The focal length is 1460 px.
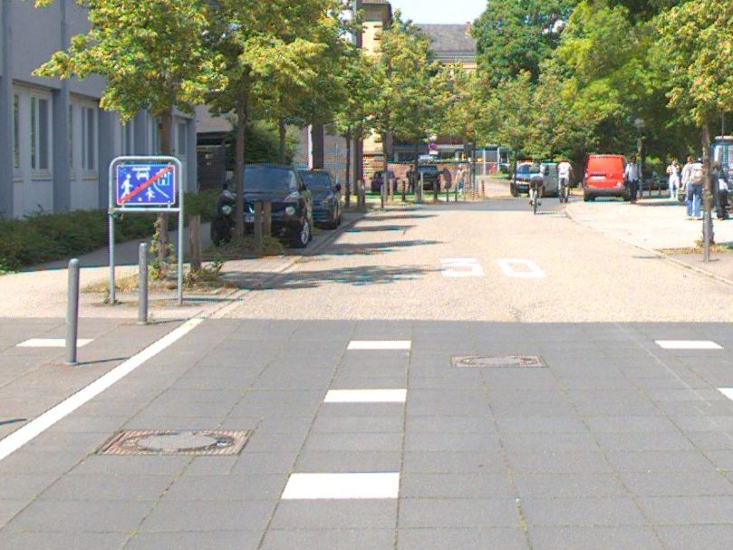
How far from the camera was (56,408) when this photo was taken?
32.1 feet

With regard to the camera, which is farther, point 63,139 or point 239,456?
point 63,139

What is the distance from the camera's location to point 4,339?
44.9ft

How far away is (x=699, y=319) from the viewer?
1530 centimetres

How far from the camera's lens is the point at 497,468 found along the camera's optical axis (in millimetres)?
7778

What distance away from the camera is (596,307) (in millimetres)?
16617

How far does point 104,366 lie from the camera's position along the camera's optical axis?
11.8 m

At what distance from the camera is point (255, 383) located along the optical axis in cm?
1097

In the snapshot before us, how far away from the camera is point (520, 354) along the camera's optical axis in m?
12.5

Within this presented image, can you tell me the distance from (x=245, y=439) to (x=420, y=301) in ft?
28.1

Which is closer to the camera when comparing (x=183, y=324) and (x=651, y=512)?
(x=651, y=512)

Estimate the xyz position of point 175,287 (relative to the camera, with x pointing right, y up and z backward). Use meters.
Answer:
(-2.34, -0.14, -18.76)

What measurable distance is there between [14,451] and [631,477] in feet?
11.0

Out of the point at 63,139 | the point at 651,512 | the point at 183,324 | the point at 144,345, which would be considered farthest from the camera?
the point at 63,139

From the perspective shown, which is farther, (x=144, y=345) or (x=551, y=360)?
(x=144, y=345)

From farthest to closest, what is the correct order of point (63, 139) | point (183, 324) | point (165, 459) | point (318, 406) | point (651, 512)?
1. point (63, 139)
2. point (183, 324)
3. point (318, 406)
4. point (165, 459)
5. point (651, 512)

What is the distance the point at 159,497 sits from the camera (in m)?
7.09

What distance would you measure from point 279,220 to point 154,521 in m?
22.2

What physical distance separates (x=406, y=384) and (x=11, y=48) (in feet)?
67.4

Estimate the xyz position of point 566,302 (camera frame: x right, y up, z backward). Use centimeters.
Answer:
(235, -31, -1714)

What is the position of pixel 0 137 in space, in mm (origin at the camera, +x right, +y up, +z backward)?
(-6990, 2561, -29466)

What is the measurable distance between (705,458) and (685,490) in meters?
0.86

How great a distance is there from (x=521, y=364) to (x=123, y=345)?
142 inches
